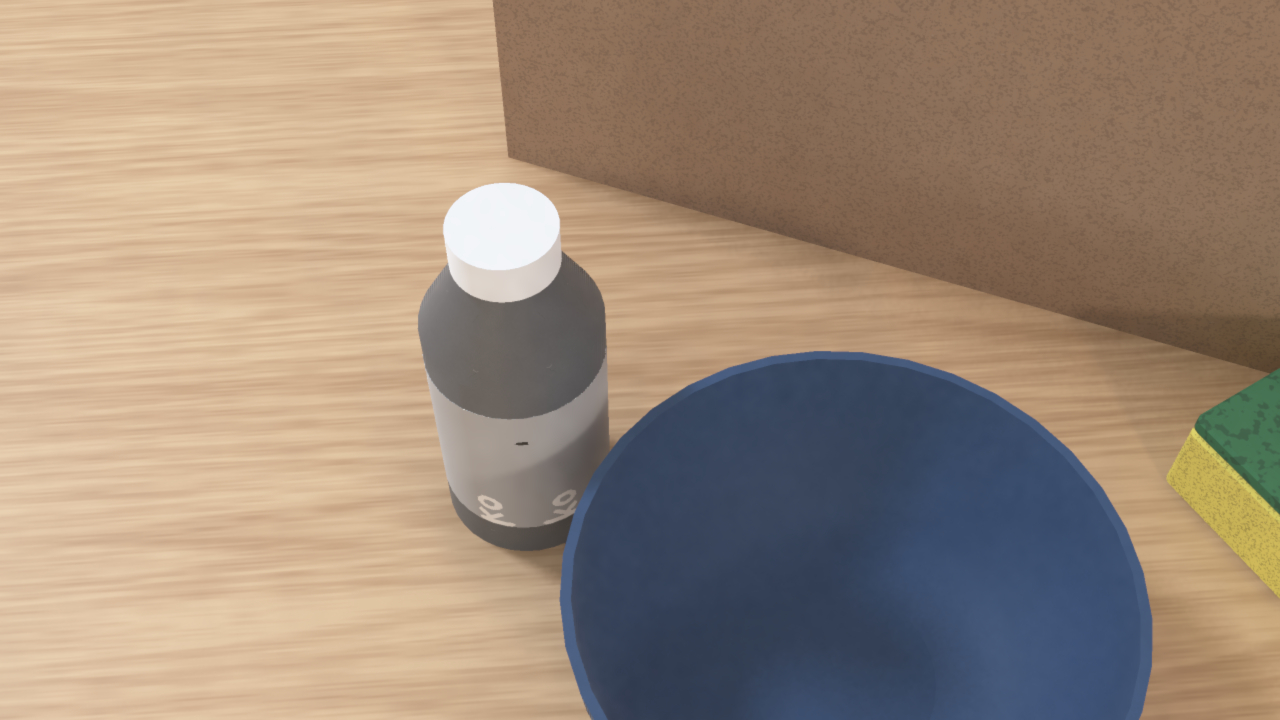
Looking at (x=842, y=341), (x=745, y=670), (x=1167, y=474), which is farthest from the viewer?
(x=842, y=341)

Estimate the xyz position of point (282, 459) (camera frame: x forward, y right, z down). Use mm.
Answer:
(485, -118, 33)

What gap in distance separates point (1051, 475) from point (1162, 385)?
0.104 m

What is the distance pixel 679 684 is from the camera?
16.90 inches

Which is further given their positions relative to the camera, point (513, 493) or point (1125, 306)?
point (1125, 306)

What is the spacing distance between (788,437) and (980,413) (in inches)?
2.31

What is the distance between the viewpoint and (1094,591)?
0.411 meters

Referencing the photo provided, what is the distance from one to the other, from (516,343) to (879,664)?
149 millimetres

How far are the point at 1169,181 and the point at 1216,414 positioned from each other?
74 millimetres

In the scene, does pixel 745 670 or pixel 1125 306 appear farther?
pixel 1125 306

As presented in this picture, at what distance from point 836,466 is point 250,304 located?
0.217 m

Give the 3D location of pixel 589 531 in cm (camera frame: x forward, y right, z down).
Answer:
(41.0, -1.4, 4.8)

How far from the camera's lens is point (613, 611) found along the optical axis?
421 millimetres

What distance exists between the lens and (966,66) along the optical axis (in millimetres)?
452

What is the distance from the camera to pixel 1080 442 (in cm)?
48.9

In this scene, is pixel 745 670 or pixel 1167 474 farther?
pixel 1167 474

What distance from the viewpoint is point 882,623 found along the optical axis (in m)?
0.445

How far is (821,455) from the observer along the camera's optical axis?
455mm

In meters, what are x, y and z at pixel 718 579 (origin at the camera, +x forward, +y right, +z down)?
(0.450, 0.024, 0.067)

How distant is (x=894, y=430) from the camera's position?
1.473ft

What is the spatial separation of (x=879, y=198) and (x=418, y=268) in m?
0.167

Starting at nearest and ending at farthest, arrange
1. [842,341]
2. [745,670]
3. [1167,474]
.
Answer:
[745,670] → [1167,474] → [842,341]

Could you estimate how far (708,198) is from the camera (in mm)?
542
